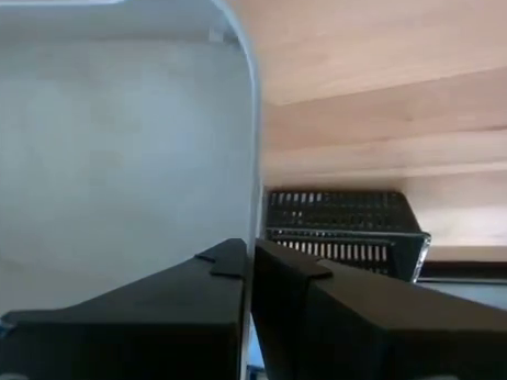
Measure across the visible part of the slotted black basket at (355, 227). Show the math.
Physical size ≈ 13.7 cm
Edge pixels: (266, 200), (428, 243)
Size in the image = sqrt((428 - 266)^2 + (243 - 200)^2) = 168 px
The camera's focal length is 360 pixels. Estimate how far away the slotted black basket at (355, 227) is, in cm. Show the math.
Distance from the camera = focal length * physical size / size in the image = 360 * 13.7 / 168 = 29.4 cm
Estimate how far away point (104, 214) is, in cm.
19.1
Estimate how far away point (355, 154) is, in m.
0.287
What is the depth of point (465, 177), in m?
0.277
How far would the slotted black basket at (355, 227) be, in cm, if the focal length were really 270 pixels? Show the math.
Distance from the camera = focal length * physical size / size in the image = 270 * 13.7 / 168 = 22.0 cm
